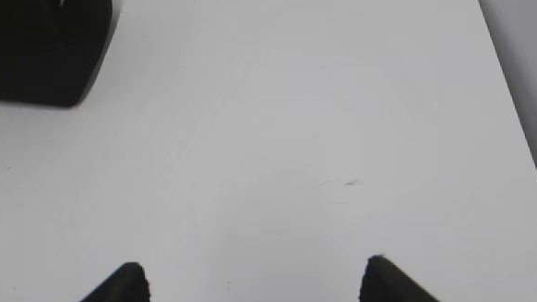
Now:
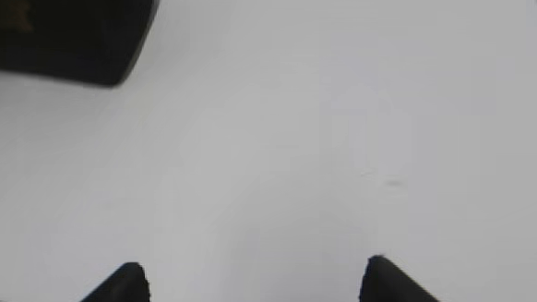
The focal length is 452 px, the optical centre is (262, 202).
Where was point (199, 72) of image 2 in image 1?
[161, 87]
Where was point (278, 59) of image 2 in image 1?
[238, 69]
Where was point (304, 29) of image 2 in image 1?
[261, 39]
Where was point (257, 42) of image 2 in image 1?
[216, 55]
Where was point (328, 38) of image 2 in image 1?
[284, 46]
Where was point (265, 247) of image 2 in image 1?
[243, 253]
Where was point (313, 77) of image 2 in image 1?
[274, 83]
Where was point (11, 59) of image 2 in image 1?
out of view
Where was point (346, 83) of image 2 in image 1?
[307, 87]
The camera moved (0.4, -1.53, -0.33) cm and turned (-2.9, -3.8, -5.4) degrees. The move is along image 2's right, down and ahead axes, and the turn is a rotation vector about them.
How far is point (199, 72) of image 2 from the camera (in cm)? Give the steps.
Match in image 1: (161, 87)
Lens distortion: small
Corrected for the turn = (161, 87) rotated by (2.9, 3.8, 5.4) degrees = (203, 56)
Disparity in y = 56 - 72 = -16 px
Pixels from centre = 56 - 202 = -146 px
Depth = (focal length · move down - pixels from centre · move ahead) / disparity = (452 · (-1.53) - (-146) · (-0.33)) / (-16) = (-691.56 - 48.18) / (-16) = -739.74 / (-16) = 46.2 cm
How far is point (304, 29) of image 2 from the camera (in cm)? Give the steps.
Match in image 1: (261, 39)
Lens distortion: small
Corrected for the turn = (261, 39) rotated by (2.9, 3.8, 5.4) degrees = (308, 14)
Disparity in y = 14 - 29 = -15 px
Pixels from centre = 14 - 202 = -188 px
Depth = (focal length · move down - pixels from centre · move ahead) / disparity = (452 · (-1.53) - (-188) · (-0.33)) / (-15) = (-691.56 - 62.04) / (-15) = -753.6 / (-15) = 50.2 cm
